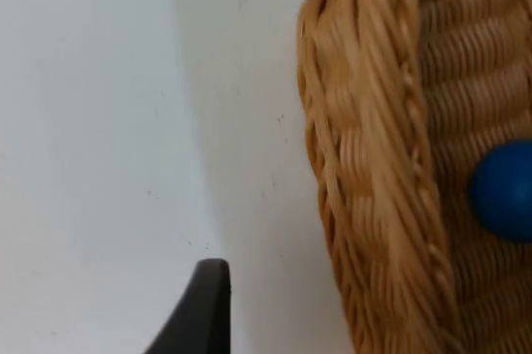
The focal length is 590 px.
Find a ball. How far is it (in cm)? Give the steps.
Location: (506, 188)
Edge pixels: (500, 145), (500, 237)
Span in pixels = 237 - 145 = 92 px
Real span: about 4.0 cm
Distance from the camera = focal length * real span / span in pixels = 590 * 4.0 / 92 = 25.7 cm
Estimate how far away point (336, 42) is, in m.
0.185
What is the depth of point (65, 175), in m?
0.193
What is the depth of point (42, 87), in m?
0.190
